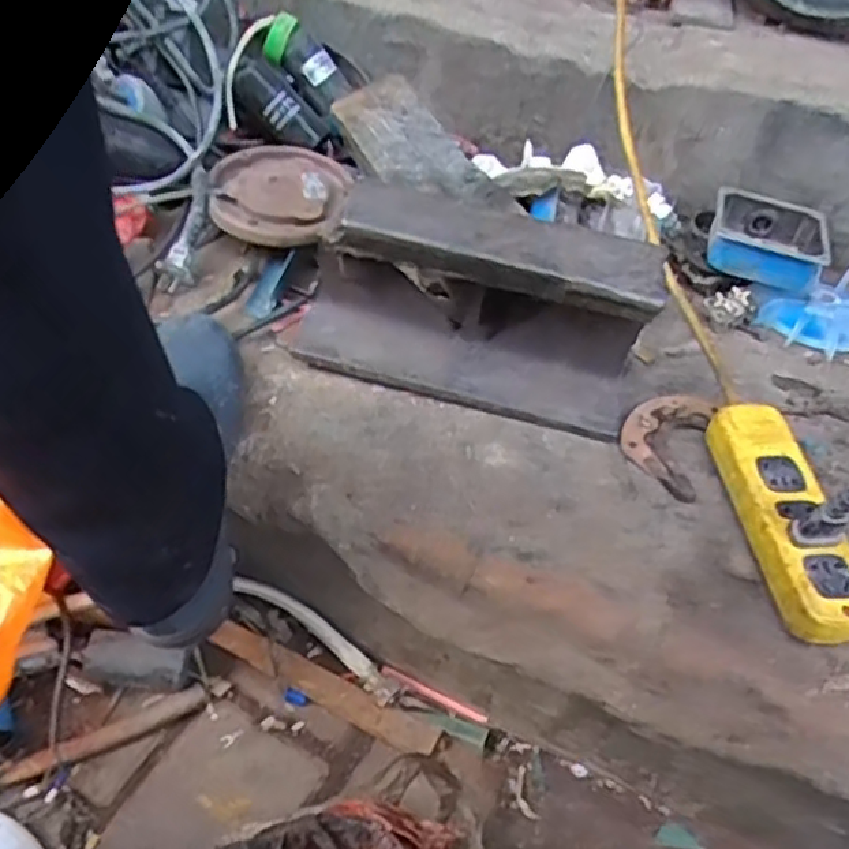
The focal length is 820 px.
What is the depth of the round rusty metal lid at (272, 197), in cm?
77.1
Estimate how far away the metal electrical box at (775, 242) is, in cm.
79.2
